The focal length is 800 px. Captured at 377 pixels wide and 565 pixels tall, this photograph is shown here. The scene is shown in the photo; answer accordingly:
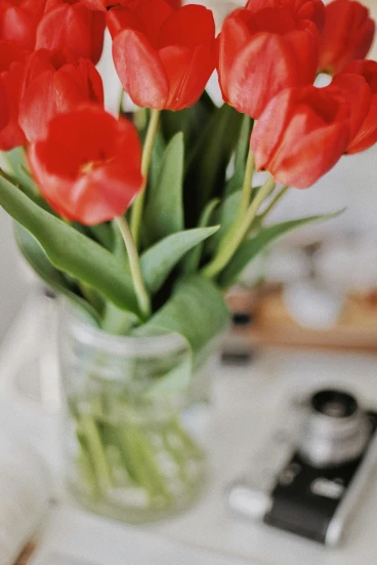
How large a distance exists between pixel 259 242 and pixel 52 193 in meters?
0.24

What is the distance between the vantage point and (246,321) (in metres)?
0.85

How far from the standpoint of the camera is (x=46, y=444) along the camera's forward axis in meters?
0.76

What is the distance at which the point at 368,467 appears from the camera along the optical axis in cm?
70

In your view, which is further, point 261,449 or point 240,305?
point 240,305

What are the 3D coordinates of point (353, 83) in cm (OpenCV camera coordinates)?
(9, -11, 44)

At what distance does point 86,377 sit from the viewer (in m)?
0.63

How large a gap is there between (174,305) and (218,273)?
7 centimetres

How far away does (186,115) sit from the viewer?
58 cm

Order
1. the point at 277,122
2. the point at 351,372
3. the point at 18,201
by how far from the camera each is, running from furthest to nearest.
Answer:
the point at 351,372 > the point at 18,201 > the point at 277,122

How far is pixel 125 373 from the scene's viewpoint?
0.61 metres

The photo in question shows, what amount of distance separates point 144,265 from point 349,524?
0.99ft

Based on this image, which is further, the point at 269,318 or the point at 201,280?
the point at 269,318

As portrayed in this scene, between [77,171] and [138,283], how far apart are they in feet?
0.50

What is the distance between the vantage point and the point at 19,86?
1.47 ft

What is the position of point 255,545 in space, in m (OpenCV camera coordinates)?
(0.06, 0.22, 0.66)

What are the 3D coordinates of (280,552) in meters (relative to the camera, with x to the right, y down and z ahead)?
(0.07, 0.22, 0.65)

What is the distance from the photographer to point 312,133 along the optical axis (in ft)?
1.32

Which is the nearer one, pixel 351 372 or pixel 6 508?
pixel 6 508

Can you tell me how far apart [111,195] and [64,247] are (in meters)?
0.15

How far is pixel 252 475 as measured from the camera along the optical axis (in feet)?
2.24

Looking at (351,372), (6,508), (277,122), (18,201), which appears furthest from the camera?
(351,372)

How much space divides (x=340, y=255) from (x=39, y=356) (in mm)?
360
